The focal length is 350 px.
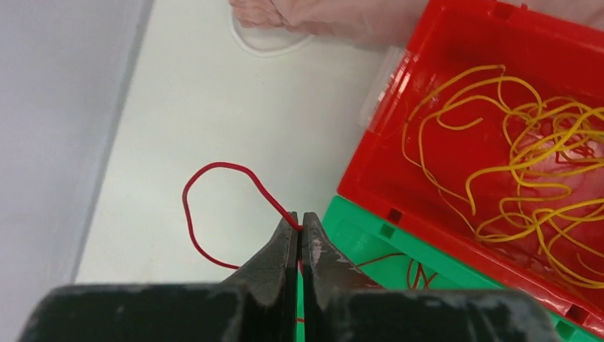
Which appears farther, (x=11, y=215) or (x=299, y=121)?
(x=11, y=215)

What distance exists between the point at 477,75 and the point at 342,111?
103 millimetres

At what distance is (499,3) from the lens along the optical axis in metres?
0.165

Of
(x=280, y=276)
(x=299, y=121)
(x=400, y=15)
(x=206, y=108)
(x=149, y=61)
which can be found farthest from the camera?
(x=149, y=61)

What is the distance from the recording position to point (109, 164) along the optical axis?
0.377 m

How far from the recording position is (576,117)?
0.640 feet

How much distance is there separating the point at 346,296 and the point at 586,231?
0.243m

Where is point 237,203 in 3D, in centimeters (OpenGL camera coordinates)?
(-5.8, -2.9, -31.4)

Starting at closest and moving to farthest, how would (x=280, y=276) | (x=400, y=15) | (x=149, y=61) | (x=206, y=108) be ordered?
1. (x=280, y=276)
2. (x=400, y=15)
3. (x=206, y=108)
4. (x=149, y=61)

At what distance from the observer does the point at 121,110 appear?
0.370 metres

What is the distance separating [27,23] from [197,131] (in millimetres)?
158

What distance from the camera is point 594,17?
19.0 cm

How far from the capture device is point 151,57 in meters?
0.353

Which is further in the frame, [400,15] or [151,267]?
[151,267]

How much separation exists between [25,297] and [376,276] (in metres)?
0.385

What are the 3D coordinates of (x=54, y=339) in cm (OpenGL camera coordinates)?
(-2.2, -1.5, -3.0)

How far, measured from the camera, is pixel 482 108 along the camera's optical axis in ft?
0.754

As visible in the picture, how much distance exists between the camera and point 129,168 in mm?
365

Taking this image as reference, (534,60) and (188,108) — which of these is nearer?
(534,60)

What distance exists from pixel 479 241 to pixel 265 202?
0.551 feet

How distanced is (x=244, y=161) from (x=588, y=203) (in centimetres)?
24.6

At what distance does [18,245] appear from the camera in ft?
1.158

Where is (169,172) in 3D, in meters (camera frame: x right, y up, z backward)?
(-0.130, -0.001, -0.344)
